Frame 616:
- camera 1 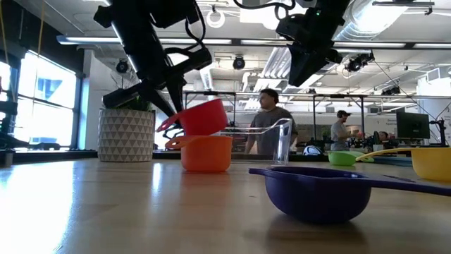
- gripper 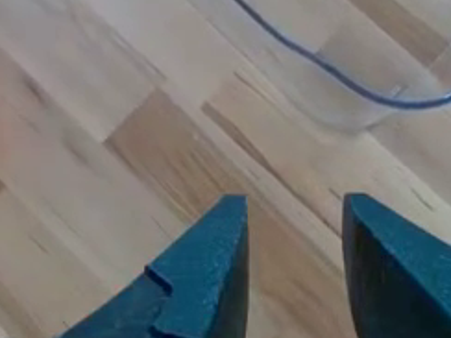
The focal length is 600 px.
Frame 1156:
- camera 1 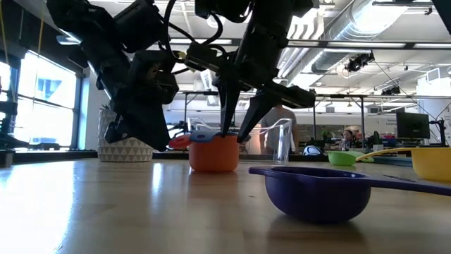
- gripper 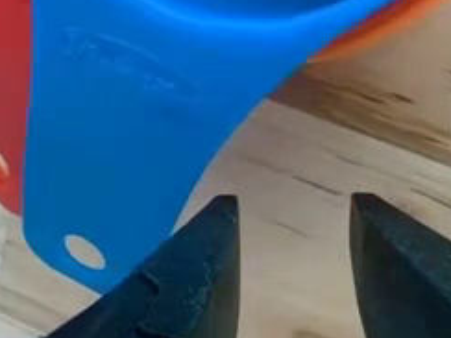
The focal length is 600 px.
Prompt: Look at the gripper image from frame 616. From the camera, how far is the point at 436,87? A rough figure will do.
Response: Approx. 29 centimetres

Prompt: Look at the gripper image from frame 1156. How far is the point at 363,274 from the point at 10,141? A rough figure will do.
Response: Approx. 7 centimetres

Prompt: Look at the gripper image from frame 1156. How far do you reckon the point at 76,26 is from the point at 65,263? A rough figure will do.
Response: Approx. 5 centimetres

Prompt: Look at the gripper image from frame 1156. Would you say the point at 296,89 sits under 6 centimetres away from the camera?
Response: No

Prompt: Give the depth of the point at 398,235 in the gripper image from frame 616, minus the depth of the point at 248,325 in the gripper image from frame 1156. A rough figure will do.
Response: -9 centimetres

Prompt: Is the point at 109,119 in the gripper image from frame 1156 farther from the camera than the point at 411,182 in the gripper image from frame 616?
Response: No

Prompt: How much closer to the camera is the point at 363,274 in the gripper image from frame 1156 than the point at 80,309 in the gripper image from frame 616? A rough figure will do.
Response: 18 centimetres

